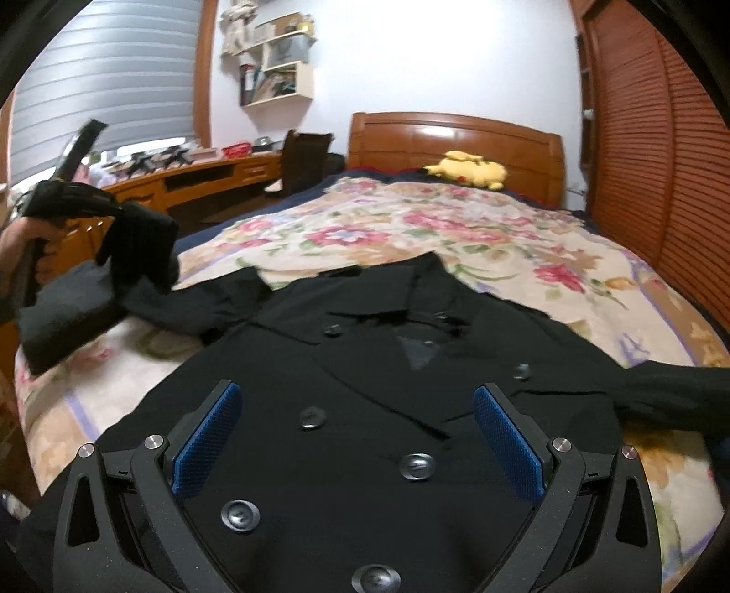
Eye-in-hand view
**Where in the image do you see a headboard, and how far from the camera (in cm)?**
[457, 137], 148cm

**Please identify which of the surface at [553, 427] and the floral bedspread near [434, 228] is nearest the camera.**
the surface at [553, 427]

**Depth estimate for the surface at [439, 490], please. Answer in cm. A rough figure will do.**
15cm

